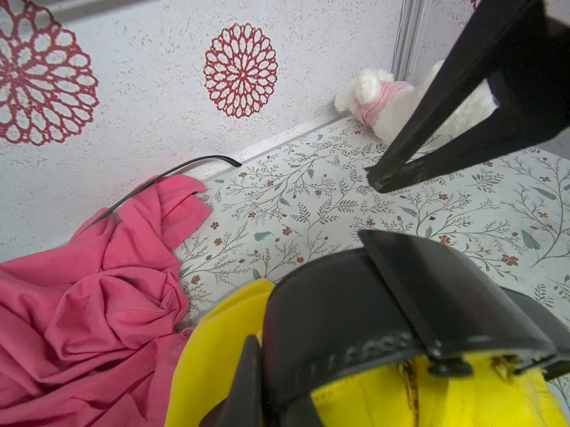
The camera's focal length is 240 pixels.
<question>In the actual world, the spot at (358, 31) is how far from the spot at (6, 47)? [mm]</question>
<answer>~639 mm</answer>
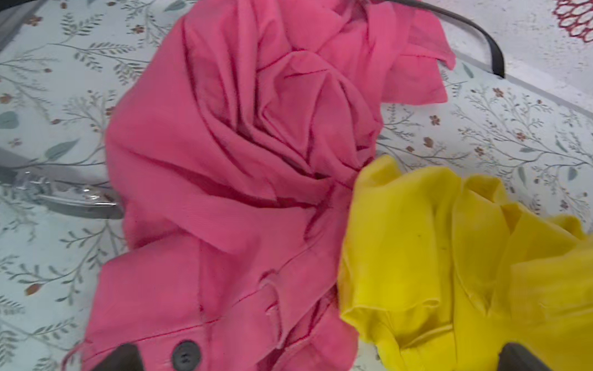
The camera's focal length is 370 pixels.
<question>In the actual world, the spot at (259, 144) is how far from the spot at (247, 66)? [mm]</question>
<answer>~71 mm</answer>
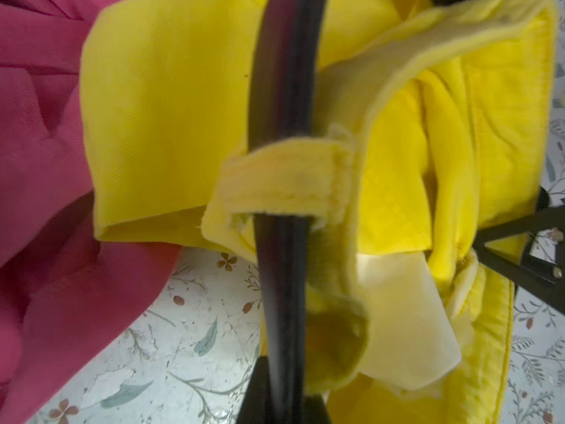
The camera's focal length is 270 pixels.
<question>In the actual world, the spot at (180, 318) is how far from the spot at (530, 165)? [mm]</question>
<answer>~253 mm</answer>
